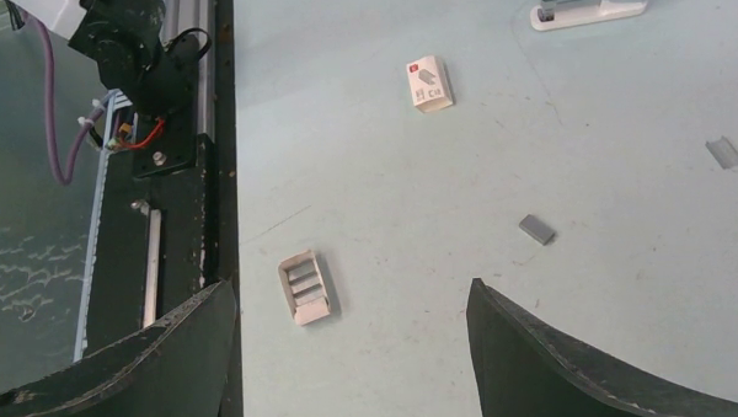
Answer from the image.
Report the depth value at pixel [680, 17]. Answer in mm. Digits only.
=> 510
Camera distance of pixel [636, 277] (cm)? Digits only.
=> 39.9
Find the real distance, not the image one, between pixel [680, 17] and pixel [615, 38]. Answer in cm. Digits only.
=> 6.1
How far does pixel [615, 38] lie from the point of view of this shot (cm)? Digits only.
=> 51.5
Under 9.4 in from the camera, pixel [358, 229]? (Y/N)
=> N.
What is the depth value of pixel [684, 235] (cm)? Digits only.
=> 40.7
